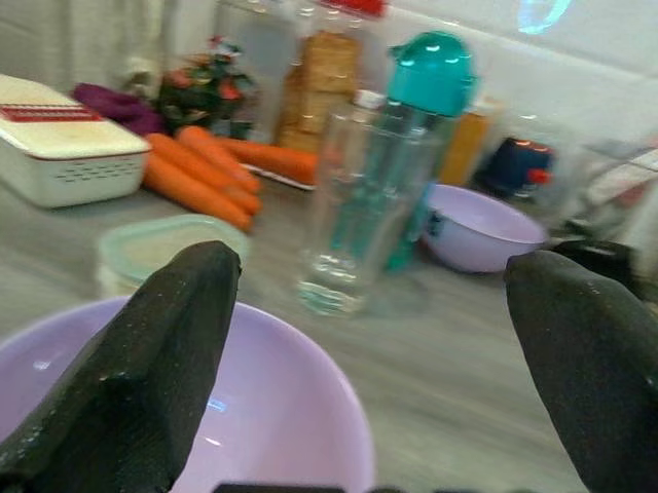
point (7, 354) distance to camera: 14 cm.
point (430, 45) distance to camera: 32 cm.
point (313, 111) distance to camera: 55 cm.
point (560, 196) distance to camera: 53 cm.
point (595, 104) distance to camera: 53 cm.
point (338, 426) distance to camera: 16 cm.
